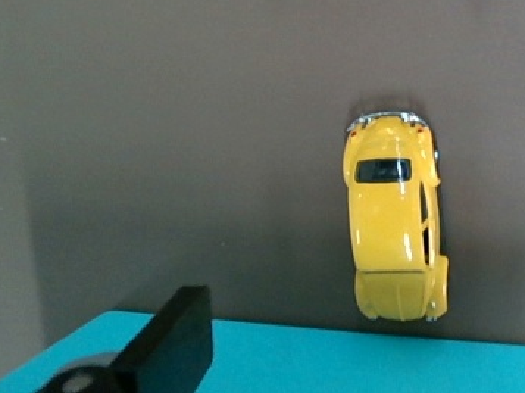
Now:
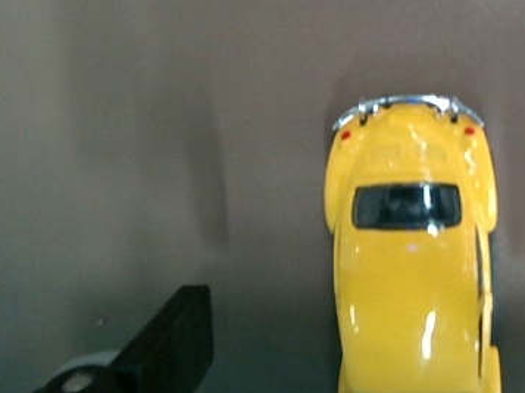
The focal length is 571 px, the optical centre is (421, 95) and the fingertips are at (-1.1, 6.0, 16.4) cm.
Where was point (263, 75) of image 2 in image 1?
[308, 102]
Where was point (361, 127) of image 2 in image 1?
[361, 129]
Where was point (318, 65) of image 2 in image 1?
[338, 96]
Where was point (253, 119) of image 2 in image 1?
[302, 127]
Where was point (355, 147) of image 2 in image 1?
[358, 140]
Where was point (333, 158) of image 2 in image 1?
[347, 146]
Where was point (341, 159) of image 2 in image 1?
[351, 147]
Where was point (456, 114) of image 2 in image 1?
[413, 121]
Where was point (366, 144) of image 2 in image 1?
[364, 138]
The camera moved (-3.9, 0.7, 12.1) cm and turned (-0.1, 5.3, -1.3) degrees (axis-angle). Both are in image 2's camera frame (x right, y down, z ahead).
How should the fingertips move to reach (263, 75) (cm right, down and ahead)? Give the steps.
Same point in image 1: (308, 102)
Lens distortion: small
With the camera's turn undone = (308, 102) rotated by (0.1, -5.3, 1.3) degrees = (252, 98)
Shift in y = 98 - 75 = 23 px
Pixels from centre = 98 - 95 = 3 px
Depth = (focal length * move down - pixels from centre * move ahead) / shift = (571 * 0.7 - 3 * 12.1) / 23 = (399.7 - 36.3) / 23 = 363.4 / 23 = 15.8 cm
Right of the camera = (x - centre x) * depth / focal length = (263 - 421) * 15.8 / 571 = -4.4 cm
Down from the camera = (y - centre y) * depth / focal length = (75 - 95) * 15.8 / 571 = -0.6 cm
Offset = (right, down, depth) - fingertips = (-4.4, -0.6, 15.8) - (-1.1, 6.0, 16.4) = (-3.3, -6.6, -0.6) cm
Between the fingers? no
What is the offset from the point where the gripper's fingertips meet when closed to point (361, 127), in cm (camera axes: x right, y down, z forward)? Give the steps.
Same point in image 1: (361, 129)
Lens distortion: small
With the camera's turn undone = (361, 129) rotated by (0.1, -5.3, 1.3) degrees = (306, 126)
Shift in x = 306 - 361 = -55 px
Pixels from centre = 306 - 421 = -115 px
Depth = (focal length * move right - pixels from centre * move ahead) / shift = (571 * (-3.9) - (-115) * 12.1) / (-55) = (-2226.9 - (-1391.5)) / (-55) = -835.4 / (-55) = 15.2 cm
Right of the camera = (x - centre x) * depth / focal length = (361 - 421) * 15.2 / 571 = -1.6 cm
Down from the camera = (y - centre y) * depth / focal length = (127 - 95) * 15.2 / 571 = 0.9 cm
Offset = (right, down, depth) - fingertips = (-1.6, 0.9, 15.2) - (-1.1, 6.0, 16.4) = (-0.5, -5.1, -1.2) cm
Between the fingers? no
